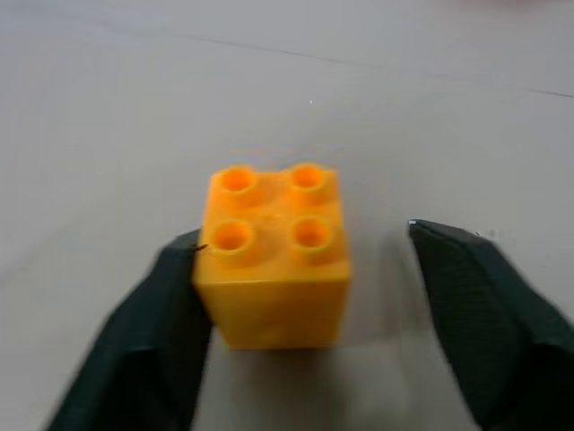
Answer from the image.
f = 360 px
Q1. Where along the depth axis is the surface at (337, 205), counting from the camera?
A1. About 3.2 inches.

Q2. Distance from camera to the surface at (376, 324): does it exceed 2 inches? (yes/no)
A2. Yes.

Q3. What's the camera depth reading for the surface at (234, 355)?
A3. About 3.5 inches.

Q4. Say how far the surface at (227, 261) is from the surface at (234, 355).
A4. About 1.3 inches.

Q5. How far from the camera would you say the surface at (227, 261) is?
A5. About 2.8 inches.

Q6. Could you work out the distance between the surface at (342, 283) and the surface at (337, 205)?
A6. About 0.8 inches.

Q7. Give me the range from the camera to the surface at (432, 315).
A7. About 3.5 inches.

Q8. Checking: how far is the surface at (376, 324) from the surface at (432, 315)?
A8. About 0.6 inches.

